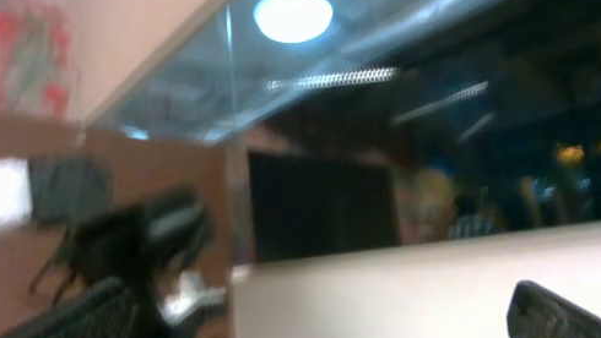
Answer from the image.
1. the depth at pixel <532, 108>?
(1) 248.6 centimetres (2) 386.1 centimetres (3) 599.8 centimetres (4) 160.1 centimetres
(1) 248.6 centimetres
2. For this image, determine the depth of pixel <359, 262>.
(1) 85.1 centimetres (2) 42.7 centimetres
(1) 85.1 centimetres
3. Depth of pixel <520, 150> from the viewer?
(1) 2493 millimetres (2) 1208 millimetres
(1) 2493 millimetres
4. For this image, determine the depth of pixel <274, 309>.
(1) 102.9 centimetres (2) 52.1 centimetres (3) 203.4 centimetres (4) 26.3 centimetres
(1) 102.9 centimetres
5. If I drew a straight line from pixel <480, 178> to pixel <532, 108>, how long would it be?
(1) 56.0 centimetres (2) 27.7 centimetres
(1) 56.0 centimetres
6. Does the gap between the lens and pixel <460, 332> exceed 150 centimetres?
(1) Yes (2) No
(2) No
